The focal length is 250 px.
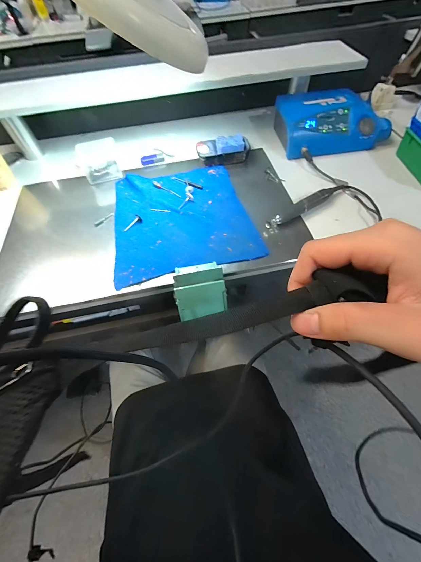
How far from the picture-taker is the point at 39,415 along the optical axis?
0.14 meters

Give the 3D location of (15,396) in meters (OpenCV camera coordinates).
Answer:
(-0.119, 0.070, 0.150)

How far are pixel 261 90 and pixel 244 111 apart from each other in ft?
0.23

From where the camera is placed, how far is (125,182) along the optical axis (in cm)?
57.4

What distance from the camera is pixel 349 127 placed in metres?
0.59

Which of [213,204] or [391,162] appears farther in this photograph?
[391,162]

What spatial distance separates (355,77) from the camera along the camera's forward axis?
0.80 metres

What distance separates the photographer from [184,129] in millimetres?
735

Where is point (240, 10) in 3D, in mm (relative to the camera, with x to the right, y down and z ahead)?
(164, -1479, 1347)

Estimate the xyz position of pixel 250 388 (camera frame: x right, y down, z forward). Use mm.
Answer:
(71, 193, 444)

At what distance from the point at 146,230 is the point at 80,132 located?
0.44 meters

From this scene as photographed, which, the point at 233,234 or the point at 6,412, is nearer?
the point at 6,412

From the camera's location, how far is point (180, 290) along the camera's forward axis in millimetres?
359

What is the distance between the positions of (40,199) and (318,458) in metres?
1.31

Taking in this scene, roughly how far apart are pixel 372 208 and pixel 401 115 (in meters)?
0.43

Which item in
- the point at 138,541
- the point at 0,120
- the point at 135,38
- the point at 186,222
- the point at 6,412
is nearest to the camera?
the point at 6,412

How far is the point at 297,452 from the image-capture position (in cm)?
44.3

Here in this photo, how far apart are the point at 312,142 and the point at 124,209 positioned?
0.47 meters

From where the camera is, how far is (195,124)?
74.5 centimetres

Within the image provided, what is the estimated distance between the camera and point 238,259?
1.487ft

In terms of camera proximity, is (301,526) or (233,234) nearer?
(301,526)

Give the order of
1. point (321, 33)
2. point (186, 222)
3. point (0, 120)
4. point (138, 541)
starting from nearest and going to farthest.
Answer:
point (138, 541) → point (186, 222) → point (0, 120) → point (321, 33)

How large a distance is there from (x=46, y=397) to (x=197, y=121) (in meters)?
0.83
